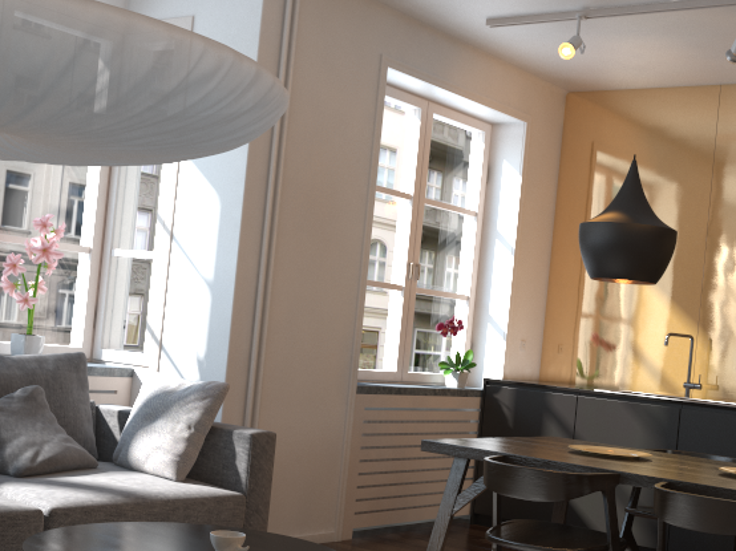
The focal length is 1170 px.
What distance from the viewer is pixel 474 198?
1750 centimetres

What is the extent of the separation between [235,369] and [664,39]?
285 cm

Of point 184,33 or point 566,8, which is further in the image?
point 566,8

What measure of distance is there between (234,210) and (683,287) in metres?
3.01

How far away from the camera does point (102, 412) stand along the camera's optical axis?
530 cm

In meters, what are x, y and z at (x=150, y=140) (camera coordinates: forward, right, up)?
(2.63, -0.48, 0.30)

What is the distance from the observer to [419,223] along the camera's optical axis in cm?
689

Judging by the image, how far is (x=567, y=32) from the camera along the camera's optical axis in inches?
247

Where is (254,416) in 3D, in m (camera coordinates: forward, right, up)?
(5.52, -0.53, -0.66)

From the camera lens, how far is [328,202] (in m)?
5.90

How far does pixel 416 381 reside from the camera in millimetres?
6945

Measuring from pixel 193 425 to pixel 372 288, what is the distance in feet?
155

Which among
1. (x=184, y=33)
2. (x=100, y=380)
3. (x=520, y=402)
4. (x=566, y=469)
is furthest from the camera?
(x=520, y=402)

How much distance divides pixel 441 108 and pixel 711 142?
5.40 ft

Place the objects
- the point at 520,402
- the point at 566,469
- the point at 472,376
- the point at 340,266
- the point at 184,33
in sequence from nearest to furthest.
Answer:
1. the point at 184,33
2. the point at 566,469
3. the point at 340,266
4. the point at 520,402
5. the point at 472,376

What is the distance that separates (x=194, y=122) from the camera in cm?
256

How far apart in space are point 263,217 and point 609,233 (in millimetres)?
1669

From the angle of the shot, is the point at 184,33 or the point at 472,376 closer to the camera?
the point at 184,33

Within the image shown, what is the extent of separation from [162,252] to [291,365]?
32.4 inches

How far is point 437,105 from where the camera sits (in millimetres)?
6982

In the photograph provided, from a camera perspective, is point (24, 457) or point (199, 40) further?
point (24, 457)

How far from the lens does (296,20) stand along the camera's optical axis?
5606mm

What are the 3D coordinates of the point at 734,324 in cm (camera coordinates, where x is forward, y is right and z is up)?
(684, 216, -29)
